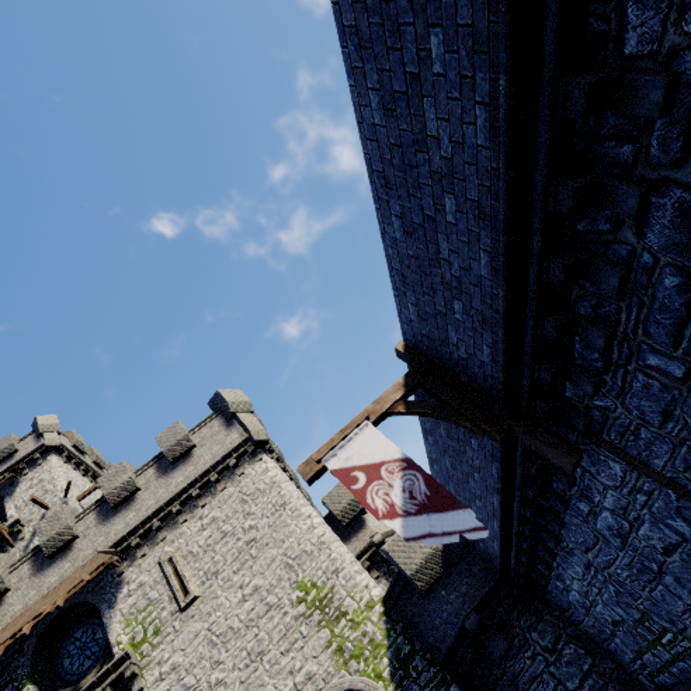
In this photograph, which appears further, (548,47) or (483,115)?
(483,115)

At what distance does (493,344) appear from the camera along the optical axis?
709 cm

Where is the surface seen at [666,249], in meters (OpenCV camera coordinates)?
(3.30, -1.00, 4.54)

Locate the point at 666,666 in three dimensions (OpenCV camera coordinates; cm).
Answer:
(732, 728, 1046)

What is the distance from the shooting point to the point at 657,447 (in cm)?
639

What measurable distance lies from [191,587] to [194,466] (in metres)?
5.20

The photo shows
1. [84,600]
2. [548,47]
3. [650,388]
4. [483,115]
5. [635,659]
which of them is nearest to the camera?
[548,47]

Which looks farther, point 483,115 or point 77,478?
point 77,478

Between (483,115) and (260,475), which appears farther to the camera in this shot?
(260,475)

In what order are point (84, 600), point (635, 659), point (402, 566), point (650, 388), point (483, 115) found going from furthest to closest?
point (84, 600) → point (402, 566) → point (635, 659) → point (650, 388) → point (483, 115)

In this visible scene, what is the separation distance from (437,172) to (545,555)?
1034 cm

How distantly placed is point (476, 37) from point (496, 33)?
0.23 metres

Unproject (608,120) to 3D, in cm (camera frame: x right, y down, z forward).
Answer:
(252, -216, 419)

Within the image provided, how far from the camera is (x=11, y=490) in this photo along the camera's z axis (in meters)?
30.8

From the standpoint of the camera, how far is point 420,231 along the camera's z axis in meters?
6.73

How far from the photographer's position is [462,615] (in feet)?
46.0

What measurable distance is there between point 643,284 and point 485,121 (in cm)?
254

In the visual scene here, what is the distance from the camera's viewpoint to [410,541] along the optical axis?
6695 millimetres

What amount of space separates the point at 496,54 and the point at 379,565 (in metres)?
21.6

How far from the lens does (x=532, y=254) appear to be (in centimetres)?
538

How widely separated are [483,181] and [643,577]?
8.46m

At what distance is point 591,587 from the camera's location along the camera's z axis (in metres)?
11.0

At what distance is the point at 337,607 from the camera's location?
16276 millimetres
